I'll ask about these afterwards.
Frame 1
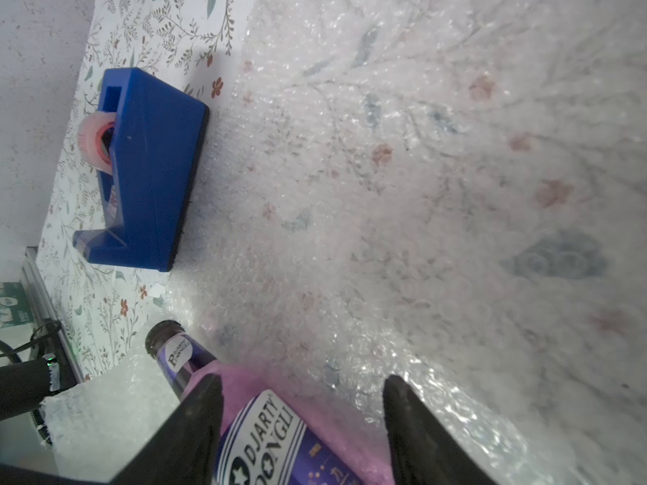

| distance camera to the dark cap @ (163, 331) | 19.8 cm. |
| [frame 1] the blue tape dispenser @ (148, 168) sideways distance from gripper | 12.8 cm to the left. |
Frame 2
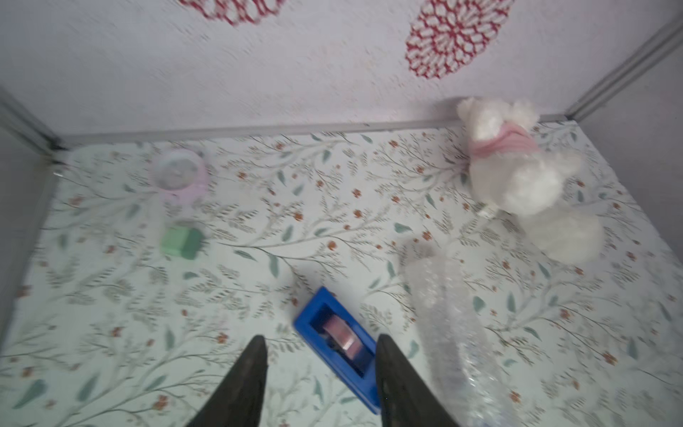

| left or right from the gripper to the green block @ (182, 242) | Left. |
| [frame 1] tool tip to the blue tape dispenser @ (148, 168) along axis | 15.8 cm. |
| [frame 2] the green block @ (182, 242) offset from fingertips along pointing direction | 22.7 cm. |
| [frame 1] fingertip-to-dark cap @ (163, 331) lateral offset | 10.3 cm to the left. |
